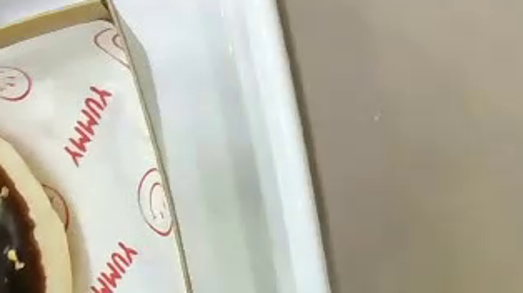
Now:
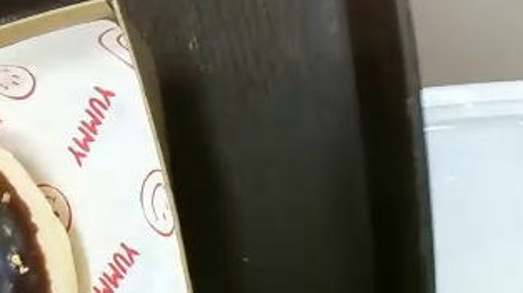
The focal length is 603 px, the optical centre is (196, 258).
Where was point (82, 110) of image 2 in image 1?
moved
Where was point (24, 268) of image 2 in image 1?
moved
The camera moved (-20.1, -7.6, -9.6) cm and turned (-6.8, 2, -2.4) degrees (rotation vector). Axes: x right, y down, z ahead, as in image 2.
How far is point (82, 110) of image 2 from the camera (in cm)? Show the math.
Match in image 1: it moved, so can't triangulate
Depth by eye ≈ 14.9 cm
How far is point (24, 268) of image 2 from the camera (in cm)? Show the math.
Match in image 1: it moved, so can't triangulate
Depth by eye ≈ 14.7 cm
